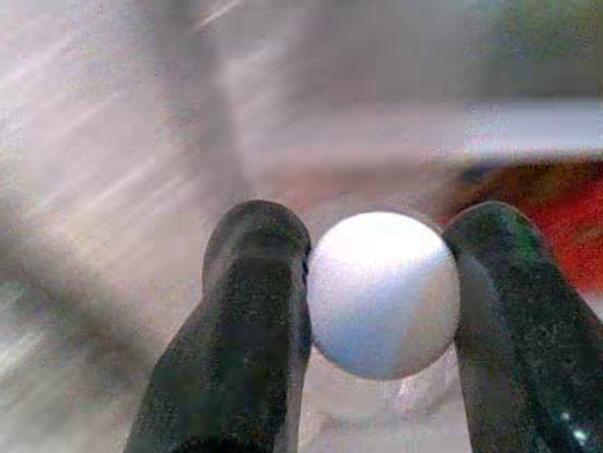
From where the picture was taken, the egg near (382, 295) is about 8.7 cm away.
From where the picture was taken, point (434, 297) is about 8.7 cm away.
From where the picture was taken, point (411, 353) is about 8.5 cm away.
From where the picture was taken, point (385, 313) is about 8.6 cm away.
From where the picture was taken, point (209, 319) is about 6.9 cm away.
